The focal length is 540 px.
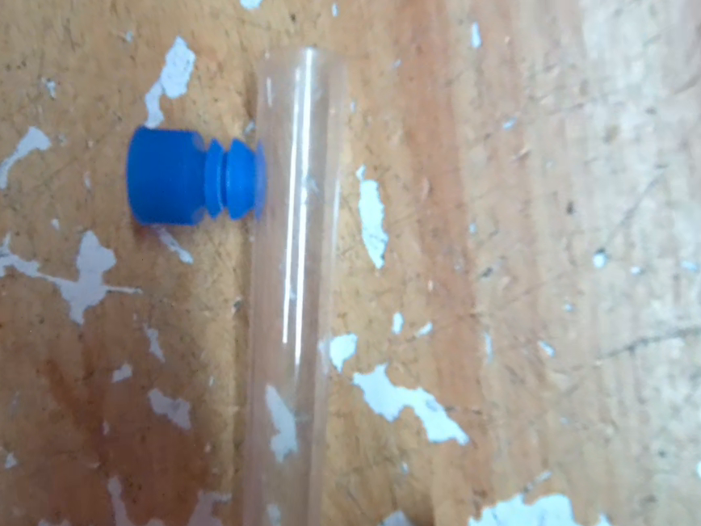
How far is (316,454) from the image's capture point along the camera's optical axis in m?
0.104

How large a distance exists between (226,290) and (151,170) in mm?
25

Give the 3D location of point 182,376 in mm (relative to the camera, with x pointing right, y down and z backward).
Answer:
(-33, 21, -104)

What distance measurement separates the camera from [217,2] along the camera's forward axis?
0.322 ft

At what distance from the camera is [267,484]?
0.105 metres

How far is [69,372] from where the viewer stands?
4.16 inches

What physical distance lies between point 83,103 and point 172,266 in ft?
0.113

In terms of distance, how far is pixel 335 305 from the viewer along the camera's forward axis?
0.101m

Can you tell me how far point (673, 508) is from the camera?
101mm

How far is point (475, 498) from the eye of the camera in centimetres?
10.3

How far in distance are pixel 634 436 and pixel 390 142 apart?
6.4 centimetres

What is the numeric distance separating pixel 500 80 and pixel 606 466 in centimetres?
6.6

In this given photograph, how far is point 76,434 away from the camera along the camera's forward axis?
107 mm

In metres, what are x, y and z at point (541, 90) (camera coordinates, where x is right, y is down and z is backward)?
(0.032, -0.027, -0.096)

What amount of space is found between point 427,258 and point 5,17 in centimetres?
9.3

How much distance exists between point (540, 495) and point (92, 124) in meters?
0.106

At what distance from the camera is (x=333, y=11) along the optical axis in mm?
97

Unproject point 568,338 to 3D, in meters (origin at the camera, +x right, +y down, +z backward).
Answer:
(0.037, 0.012, -0.099)
